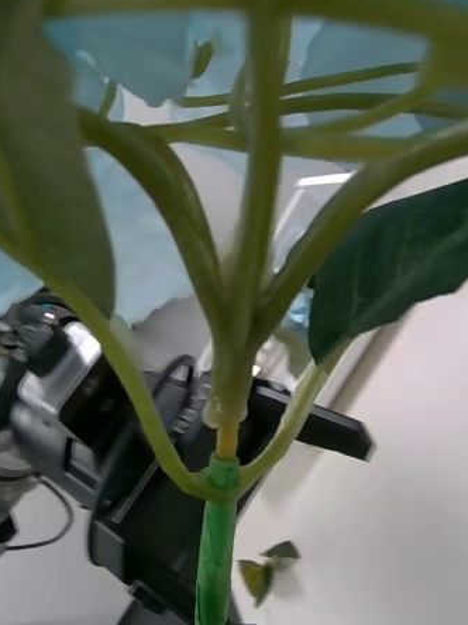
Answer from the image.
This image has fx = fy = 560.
* **the surface at (262, 562) z-depth:** 67.5 cm
* **distance the surface at (346, 450) to the surface at (124, 433):** 10.2 cm
* **camera-nearest of the surface at (52, 474) and the surface at (124, 433):** The surface at (124, 433)
* **depth at the surface at (416, 329):** 66.4 cm
